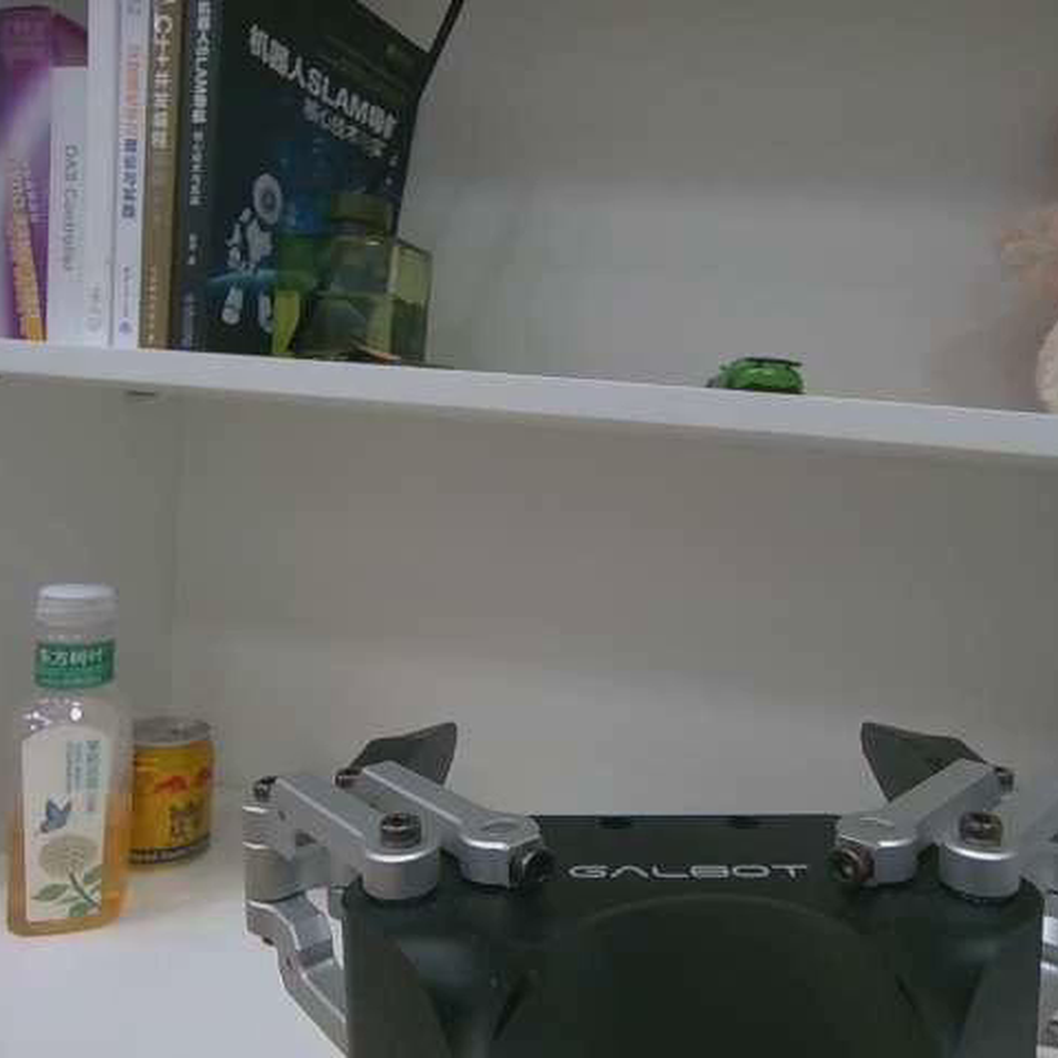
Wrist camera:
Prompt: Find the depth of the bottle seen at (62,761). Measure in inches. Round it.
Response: ~19 inches

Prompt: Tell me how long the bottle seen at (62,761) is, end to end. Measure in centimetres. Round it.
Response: ~20 centimetres

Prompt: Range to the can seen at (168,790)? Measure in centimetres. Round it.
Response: ~59 centimetres

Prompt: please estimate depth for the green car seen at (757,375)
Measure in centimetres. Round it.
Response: ~44 centimetres

